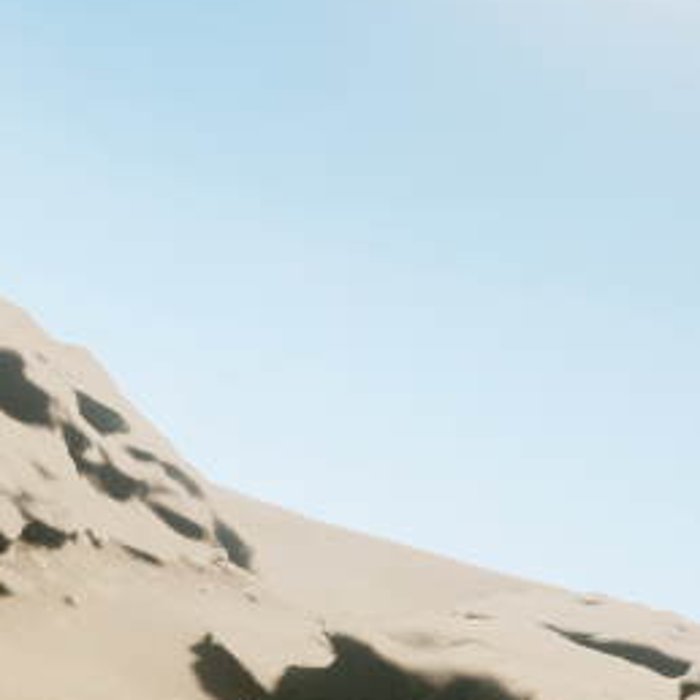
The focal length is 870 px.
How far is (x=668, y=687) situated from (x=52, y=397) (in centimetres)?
3799

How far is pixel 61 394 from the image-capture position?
182 ft

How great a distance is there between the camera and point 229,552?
6477cm

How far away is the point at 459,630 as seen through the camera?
36.6 m

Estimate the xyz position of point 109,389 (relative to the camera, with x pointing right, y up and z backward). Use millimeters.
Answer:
(-21850, -3537, -74959)

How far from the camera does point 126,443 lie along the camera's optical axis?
205ft

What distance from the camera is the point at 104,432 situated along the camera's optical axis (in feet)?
201

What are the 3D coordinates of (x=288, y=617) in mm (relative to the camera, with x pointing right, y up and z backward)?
(-4729, -17982, -59540)

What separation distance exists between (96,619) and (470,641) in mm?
19133

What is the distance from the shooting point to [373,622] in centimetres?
3799

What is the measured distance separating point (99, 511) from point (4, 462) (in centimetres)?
1004

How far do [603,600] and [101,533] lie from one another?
29891mm

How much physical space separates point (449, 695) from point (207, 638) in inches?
613

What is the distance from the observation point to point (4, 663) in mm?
33118

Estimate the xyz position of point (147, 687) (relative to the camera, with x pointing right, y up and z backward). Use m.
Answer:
(-9.15, -14.89, -37.57)

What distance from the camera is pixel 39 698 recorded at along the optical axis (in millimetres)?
31135

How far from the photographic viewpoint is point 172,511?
6176 centimetres
